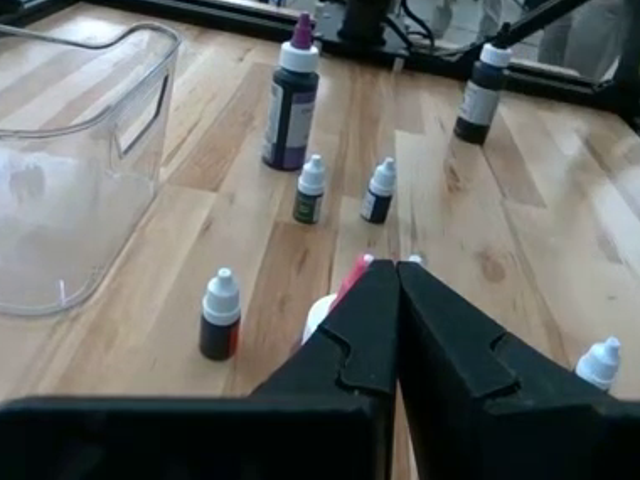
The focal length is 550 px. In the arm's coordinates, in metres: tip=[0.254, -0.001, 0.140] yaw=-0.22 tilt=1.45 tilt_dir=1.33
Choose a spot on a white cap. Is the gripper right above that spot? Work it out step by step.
White cap: pixel (223, 292)
Spot straight below the gripper: below the image
Offset right in the image ~ -0.053 m
Offset up in the image ~ 0.112 m
Image right, in the arm's axes = (cos(yaw), sin(yaw)) = (cos(-0.22), sin(-0.22)) = (0.976, -0.218)
Image up, in the arm's axes = (-sin(yaw), cos(yaw)) = (0.218, 0.976)
Move = offset right * image right + offset up * image up = -0.053 * (0.976, -0.218) + 0.112 * (0.218, 0.976) = (-0.027, 0.121) m
Target = tip + move = (0.254, -0.001) + (-0.027, 0.121) = (0.227, 0.120) m
Distance to move = sqrt((-0.027)**2 + 0.121**2) = 0.124 m
Lined up (within 0.02 m)? 0.124 >= 0.02, so no
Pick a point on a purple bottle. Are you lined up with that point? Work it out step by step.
Purple bottle: pixel (293, 90)
Spot straight below the gripper: below the image
Offset right in the image ~ -0.046 m
Offset up in the image ~ 0.300 m
Image right, in the arm's axes = (cos(yaw), sin(yaw)) = (cos(-0.22), sin(-0.22)) = (0.976, -0.218)
Image up, in the arm's axes = (-sin(yaw), cos(yaw)) = (0.218, 0.976)
Move = offset right * image right + offset up * image up = -0.046 * (0.976, -0.218) + 0.300 * (0.218, 0.976) = (0.021, 0.303) m
Target = tip + move = (0.254, -0.001) + (0.021, 0.303) = (0.275, 0.302) m
Distance to move = sqrt(0.021**2 + 0.303**2) = 0.304 m
Lined up (within 0.02 m)? 0.304 >= 0.02, so no
